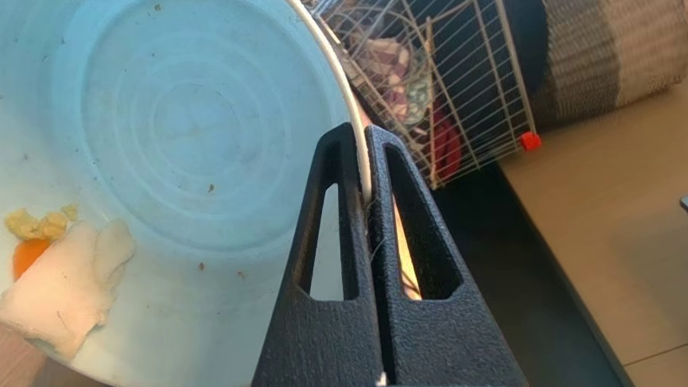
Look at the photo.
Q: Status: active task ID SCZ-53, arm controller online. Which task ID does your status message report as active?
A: The active task ID is SCZ-53.
Q: Relative to the camera, is the surface at x=431, y=8 nearer than the surface at x=231, y=307?
A: No
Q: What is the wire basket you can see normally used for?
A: It is normally used for storing or carrying things.
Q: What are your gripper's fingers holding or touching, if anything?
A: The rim of the blue container
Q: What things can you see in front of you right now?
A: I can see a light blue round container with food scraps and a crumpled white tissue in it, a wire basket holding cloth, a woven container and a tiled floor.
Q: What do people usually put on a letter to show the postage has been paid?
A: A stamp
Q: Please report how much more distance separates the camera from the surface at x=686, y=40 than from the dish near x=127, y=134. [centimeters]
A: ~78 cm
Q: What's the z-distance of the wicker basket near x=611, y=6 from the camera (centimeters)?
A: ~96 cm
